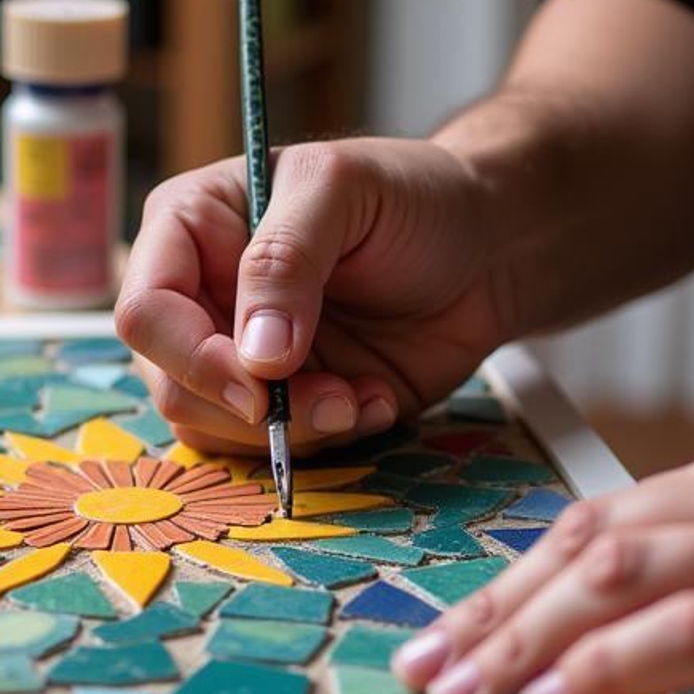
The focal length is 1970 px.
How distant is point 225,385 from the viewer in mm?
782

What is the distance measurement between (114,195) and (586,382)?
5.52 ft

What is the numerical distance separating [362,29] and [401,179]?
1.83 meters

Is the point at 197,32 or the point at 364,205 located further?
the point at 197,32

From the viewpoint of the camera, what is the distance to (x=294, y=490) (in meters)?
0.77

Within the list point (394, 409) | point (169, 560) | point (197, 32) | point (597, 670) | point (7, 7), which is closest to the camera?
point (597, 670)

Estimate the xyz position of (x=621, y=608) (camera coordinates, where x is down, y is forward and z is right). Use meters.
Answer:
(0.08, 0.57, 0.08)

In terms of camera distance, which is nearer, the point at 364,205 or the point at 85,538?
the point at 85,538

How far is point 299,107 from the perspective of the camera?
2.67m

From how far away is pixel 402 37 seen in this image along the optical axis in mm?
2579

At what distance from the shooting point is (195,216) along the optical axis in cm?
86

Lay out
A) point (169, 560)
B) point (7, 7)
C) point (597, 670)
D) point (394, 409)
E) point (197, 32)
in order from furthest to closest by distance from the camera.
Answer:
point (197, 32)
point (7, 7)
point (394, 409)
point (169, 560)
point (597, 670)

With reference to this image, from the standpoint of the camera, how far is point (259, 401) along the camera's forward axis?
78 cm

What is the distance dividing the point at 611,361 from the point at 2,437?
1.94 m

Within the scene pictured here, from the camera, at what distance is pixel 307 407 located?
0.79 metres

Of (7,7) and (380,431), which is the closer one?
(380,431)

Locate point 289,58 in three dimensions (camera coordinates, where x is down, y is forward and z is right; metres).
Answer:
(-0.36, 2.47, -0.07)

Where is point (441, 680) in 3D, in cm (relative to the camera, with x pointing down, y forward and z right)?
(10, 58, 3)

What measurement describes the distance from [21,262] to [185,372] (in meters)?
0.29

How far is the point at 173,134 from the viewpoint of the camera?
234 centimetres

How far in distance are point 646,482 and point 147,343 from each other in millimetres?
250

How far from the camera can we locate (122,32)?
106 cm

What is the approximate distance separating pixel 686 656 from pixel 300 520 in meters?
0.22
